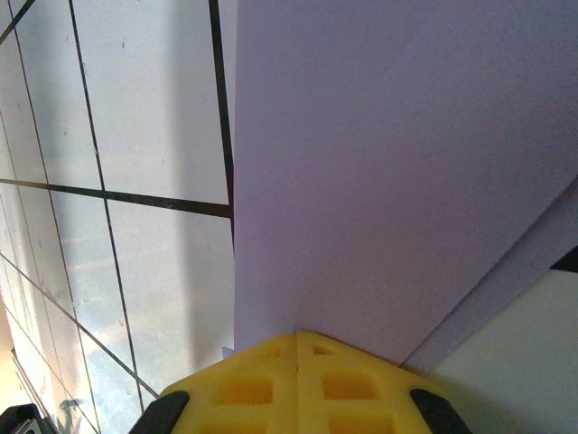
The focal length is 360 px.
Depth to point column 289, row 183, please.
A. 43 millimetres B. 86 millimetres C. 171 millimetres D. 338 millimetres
B. 86 millimetres
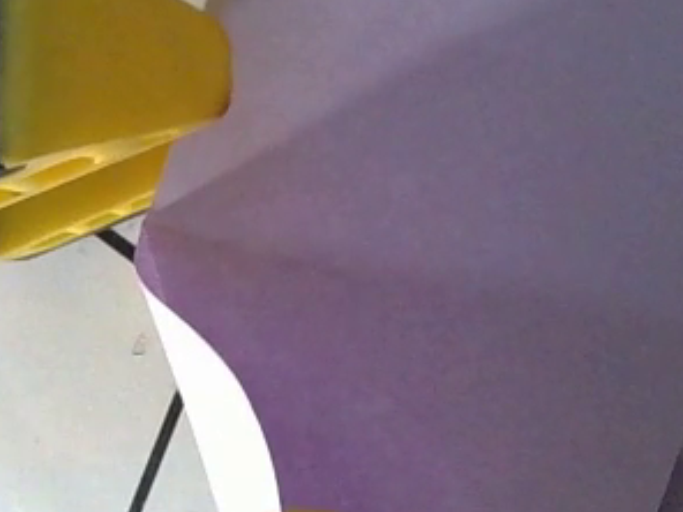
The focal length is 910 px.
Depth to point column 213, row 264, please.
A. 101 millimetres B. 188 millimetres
B. 188 millimetres
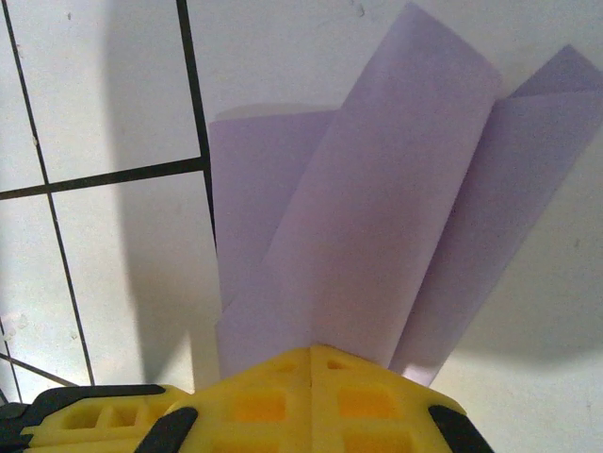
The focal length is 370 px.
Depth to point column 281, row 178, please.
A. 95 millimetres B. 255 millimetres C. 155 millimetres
A. 95 millimetres
